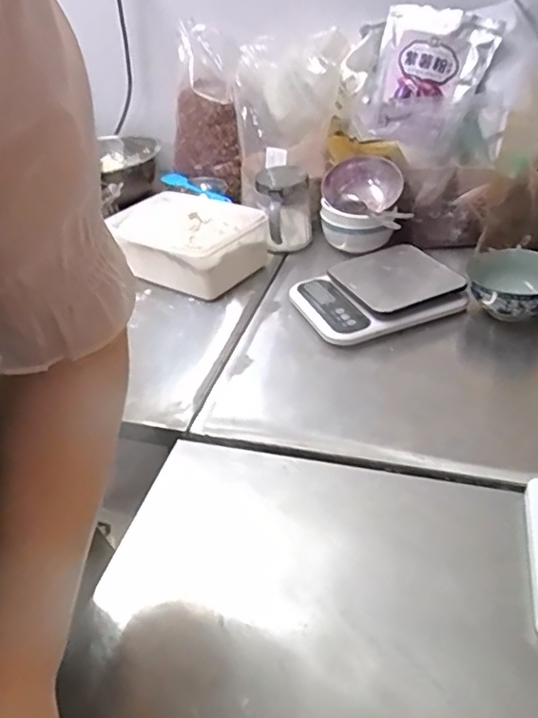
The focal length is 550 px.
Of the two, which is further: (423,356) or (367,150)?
(367,150)

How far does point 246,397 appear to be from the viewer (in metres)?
0.602

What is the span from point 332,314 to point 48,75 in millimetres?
500

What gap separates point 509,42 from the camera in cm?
78.6

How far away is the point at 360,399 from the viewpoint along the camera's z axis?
0.578 metres

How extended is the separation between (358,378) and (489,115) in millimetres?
437

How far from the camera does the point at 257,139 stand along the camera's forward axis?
2.891 ft

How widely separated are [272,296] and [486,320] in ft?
0.933

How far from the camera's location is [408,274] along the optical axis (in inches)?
28.28

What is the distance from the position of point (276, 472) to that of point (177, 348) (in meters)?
0.246

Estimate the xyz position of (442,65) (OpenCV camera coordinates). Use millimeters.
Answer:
(249, -422, 797)

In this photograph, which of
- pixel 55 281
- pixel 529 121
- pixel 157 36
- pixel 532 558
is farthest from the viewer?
pixel 157 36

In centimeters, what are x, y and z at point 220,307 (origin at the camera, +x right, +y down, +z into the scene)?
(-6.7, -7.1, 76.1)

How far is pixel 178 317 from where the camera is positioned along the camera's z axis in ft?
2.441

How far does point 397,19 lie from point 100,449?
805 mm

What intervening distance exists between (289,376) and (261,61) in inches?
20.45

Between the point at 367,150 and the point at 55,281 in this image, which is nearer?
the point at 55,281

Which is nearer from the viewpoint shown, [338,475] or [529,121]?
[338,475]

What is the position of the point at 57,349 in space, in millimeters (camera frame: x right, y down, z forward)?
(-118, -5, 307)

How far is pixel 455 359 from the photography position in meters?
0.636

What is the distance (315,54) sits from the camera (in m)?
0.787

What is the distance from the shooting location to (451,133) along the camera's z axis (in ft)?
2.565

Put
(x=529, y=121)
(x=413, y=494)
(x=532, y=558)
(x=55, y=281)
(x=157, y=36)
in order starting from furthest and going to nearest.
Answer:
(x=157, y=36) → (x=529, y=121) → (x=413, y=494) → (x=532, y=558) → (x=55, y=281)
